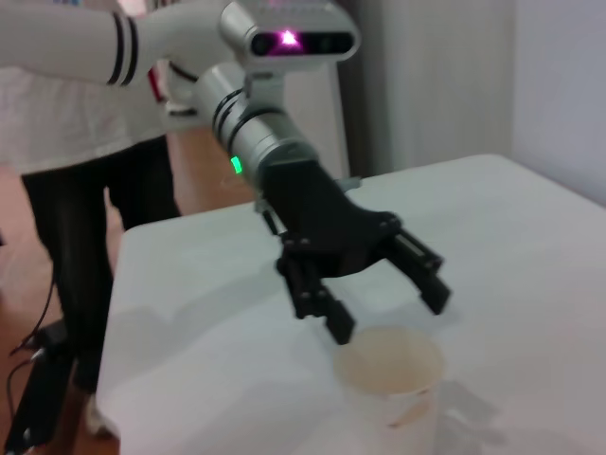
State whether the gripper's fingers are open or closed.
Open
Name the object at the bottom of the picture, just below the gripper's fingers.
A white cup
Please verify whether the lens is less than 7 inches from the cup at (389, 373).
Nope
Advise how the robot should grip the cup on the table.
Lower the open fingers around the cup and close them gently so it isn't crushed or tipped over.
